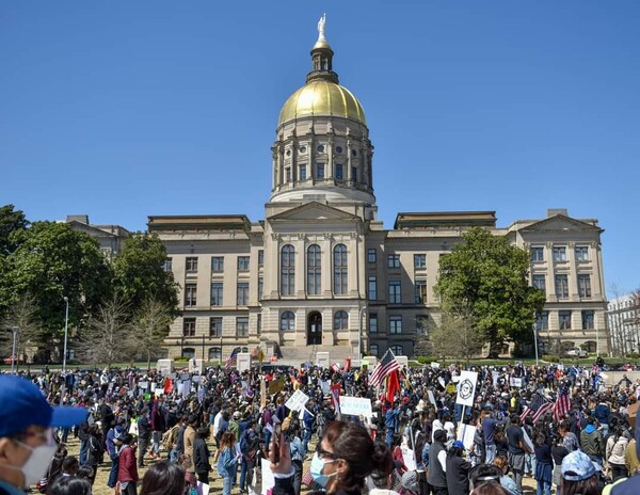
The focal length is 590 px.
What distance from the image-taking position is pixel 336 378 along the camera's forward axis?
33.3 m

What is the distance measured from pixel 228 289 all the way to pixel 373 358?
95.6 feet

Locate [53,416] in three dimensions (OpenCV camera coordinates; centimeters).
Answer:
(-108, 69, 238)

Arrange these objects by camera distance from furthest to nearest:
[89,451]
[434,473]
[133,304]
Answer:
[133,304], [89,451], [434,473]

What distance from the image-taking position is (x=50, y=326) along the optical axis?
2002 inches

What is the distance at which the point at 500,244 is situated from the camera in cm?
6241

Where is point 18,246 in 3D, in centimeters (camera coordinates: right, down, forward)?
(-2807, -5, 5459)

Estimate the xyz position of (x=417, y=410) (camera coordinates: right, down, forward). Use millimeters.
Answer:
(3385, 5642, 20328)

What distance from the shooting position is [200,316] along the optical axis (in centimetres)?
7338

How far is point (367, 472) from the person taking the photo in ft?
13.6

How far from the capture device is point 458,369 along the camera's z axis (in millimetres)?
37500

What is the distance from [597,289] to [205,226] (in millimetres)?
50073

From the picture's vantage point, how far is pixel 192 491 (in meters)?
8.75

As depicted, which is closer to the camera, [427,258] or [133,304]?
[133,304]

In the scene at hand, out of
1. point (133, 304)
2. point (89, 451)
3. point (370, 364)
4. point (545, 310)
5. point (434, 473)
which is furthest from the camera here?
point (545, 310)

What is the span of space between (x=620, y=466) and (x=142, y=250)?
53.8 meters

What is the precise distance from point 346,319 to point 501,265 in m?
17.4

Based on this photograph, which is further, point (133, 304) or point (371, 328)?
point (371, 328)

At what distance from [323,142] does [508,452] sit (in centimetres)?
6629

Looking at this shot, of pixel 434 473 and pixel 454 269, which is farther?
pixel 454 269

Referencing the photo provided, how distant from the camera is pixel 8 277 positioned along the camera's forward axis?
167ft

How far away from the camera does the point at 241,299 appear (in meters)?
73.6

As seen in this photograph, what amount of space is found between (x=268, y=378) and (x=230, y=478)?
19665 millimetres
